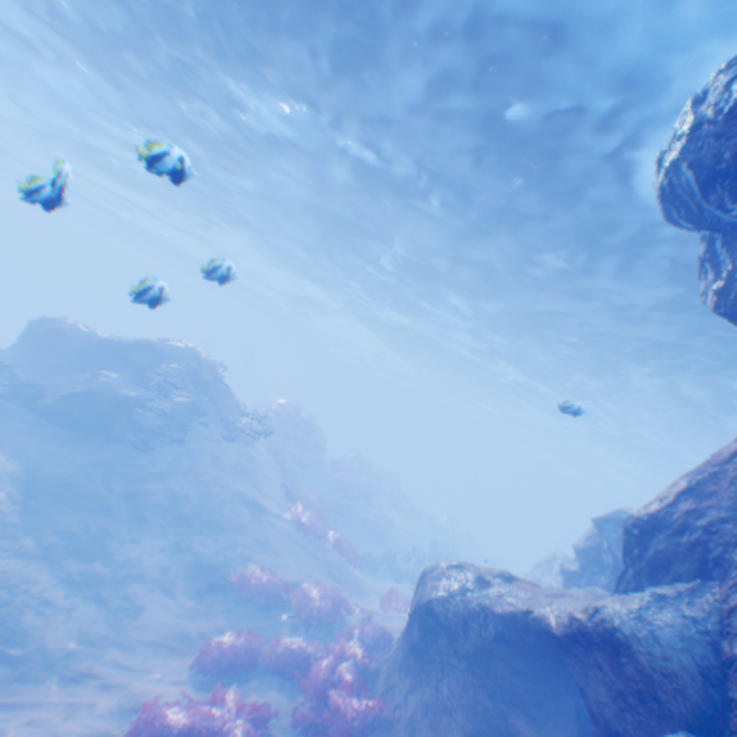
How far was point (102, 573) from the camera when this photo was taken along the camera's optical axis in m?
14.5

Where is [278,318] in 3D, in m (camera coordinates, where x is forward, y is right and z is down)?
(70.37, -9.59, -5.60)

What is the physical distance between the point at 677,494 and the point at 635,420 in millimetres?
32316

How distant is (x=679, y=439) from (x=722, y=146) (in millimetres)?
35333

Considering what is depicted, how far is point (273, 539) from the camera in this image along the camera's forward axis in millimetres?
18703

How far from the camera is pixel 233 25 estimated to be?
16.9 m

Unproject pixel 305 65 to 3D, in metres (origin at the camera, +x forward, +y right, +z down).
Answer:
(17.00, -1.60, -8.25)

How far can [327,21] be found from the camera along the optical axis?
14676mm

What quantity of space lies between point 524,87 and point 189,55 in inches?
457

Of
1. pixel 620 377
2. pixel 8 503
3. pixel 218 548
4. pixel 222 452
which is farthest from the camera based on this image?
pixel 620 377

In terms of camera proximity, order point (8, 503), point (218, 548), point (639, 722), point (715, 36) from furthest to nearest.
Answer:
point (218, 548) → point (8, 503) → point (715, 36) → point (639, 722)

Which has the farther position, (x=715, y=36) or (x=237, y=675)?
(x=237, y=675)

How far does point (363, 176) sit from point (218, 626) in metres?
15.3

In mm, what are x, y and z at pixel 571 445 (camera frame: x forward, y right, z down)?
(61331, 21636, 8092)

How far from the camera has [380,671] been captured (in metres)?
11.6

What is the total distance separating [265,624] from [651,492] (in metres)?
65.8

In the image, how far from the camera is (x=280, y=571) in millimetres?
17486

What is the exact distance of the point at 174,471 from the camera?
1893 centimetres

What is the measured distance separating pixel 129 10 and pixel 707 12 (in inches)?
647

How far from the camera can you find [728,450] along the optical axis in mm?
8239

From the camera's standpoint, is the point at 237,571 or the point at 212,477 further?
the point at 212,477

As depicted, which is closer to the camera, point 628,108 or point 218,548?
point 628,108

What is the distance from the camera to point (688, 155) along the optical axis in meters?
7.35
